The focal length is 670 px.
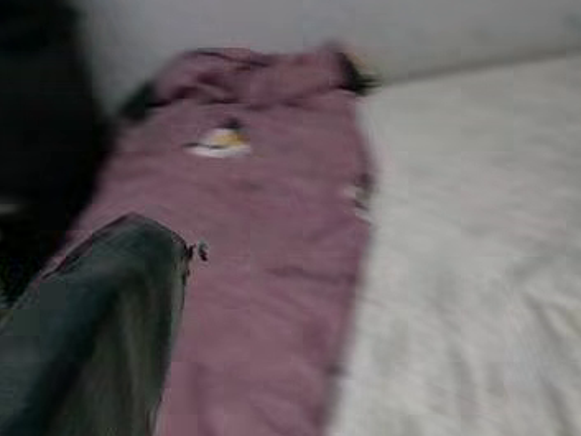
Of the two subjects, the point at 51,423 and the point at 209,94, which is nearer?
the point at 51,423

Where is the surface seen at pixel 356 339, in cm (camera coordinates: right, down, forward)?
(6.6, 12.0, 65.4)

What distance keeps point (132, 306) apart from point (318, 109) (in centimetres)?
110.0

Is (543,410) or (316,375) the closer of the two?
(543,410)

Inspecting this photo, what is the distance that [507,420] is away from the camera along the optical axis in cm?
51.6

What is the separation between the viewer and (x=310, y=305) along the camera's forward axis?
0.695 metres

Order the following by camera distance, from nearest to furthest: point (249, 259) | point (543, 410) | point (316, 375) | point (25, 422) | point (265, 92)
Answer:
point (25, 422)
point (543, 410)
point (316, 375)
point (249, 259)
point (265, 92)

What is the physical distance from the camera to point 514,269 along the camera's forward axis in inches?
27.22

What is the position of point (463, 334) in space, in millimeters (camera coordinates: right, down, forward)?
(165, 111, 620)

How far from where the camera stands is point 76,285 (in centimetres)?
7.6

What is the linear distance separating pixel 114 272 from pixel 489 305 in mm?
615

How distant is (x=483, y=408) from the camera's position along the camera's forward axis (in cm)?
53.3

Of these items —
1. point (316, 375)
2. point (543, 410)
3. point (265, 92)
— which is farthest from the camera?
point (265, 92)

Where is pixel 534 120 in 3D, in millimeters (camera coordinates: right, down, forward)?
(380, -151, 1009)

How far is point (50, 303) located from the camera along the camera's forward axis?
0.240ft

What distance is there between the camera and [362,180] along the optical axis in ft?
3.017

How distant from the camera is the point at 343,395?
59.1 cm

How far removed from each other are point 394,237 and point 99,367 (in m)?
0.752

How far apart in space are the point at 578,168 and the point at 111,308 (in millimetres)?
873

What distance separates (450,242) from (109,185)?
23.01 inches

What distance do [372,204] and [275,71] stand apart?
481 millimetres

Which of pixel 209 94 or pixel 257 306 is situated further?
pixel 209 94

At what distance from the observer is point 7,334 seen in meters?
0.069
